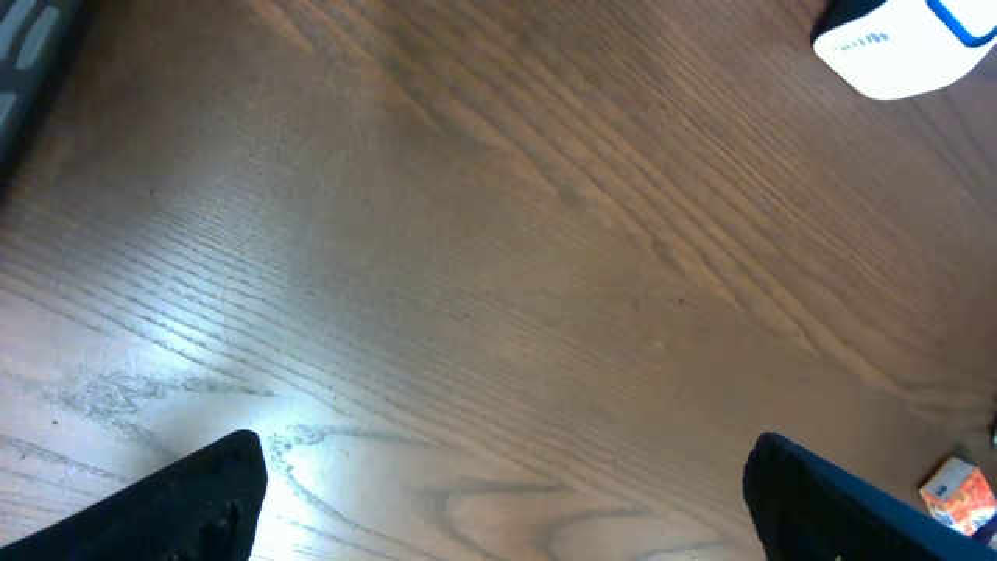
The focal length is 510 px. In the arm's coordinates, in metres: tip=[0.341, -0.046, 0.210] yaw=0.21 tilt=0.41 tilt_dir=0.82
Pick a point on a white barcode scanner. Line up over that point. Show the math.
White barcode scanner: at (901, 45)
Going straight down, the gripper lands at: (374, 260)
Error right in the picture ≈ 0.327 m
Error up in the picture ≈ 0.132 m
Picture right, in the arm's axes = (cos(yaw), sin(yaw)) = (cos(0.21), sin(0.21)) = (0.978, 0.208)
Picture up, in the arm's axes = (-sin(yaw), cos(yaw)) = (-0.208, 0.978)
Move = error right × picture right + error up × picture up = 0.327 × (0.978, 0.208) + 0.132 × (-0.208, 0.978) = (0.292, 0.197) m
Goal = tip + move = (0.341, -0.046) + (0.292, 0.197) = (0.633, 0.151) m
Length of the move = √(0.292² + 0.197²) = 0.352 m
Lined up to begin with (within 0.02 m)? 0.352 ≥ 0.02, so no
